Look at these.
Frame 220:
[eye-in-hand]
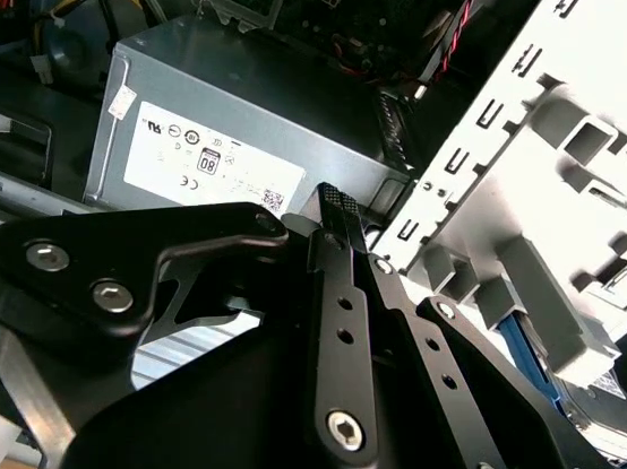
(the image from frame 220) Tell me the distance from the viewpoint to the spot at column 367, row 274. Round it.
12 cm
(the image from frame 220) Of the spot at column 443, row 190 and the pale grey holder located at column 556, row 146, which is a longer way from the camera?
the pale grey holder located at column 556, row 146
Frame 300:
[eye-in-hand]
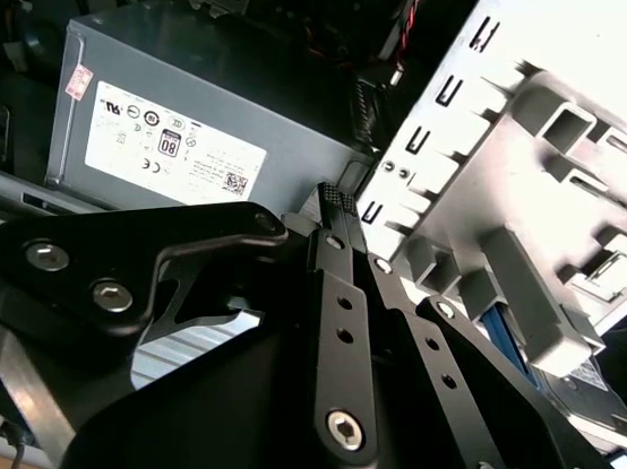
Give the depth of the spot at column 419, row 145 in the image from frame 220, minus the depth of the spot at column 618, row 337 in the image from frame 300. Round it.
-131 cm
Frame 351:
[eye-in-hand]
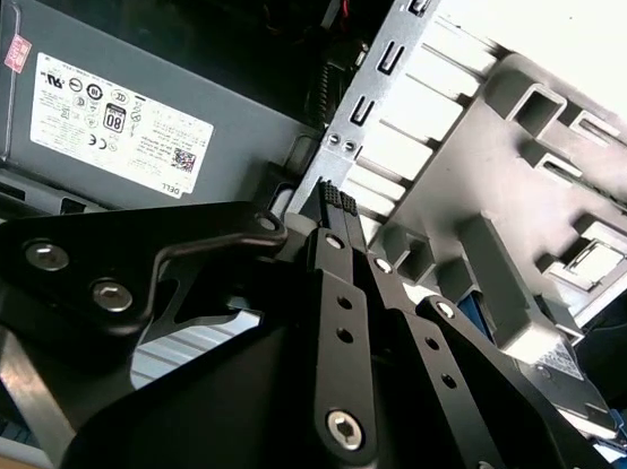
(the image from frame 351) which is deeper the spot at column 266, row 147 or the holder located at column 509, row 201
the holder located at column 509, row 201
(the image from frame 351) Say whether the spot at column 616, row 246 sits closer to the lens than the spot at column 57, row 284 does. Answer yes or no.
no
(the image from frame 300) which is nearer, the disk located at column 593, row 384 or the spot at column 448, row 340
the spot at column 448, row 340
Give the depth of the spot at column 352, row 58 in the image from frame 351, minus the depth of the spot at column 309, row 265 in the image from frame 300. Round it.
19 cm
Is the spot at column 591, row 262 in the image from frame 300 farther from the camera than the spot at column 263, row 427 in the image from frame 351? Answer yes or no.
yes
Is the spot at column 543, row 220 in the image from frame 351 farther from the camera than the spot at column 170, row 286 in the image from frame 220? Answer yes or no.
yes
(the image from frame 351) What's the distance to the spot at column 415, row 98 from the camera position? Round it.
34 cm
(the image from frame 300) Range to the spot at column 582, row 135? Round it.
31 cm
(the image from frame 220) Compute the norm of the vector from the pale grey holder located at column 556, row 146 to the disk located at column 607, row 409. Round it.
20 cm
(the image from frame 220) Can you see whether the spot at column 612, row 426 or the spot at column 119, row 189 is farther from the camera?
the spot at column 612, row 426
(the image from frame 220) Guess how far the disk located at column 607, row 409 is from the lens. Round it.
34 cm
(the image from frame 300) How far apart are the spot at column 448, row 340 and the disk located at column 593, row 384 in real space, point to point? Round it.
32 cm
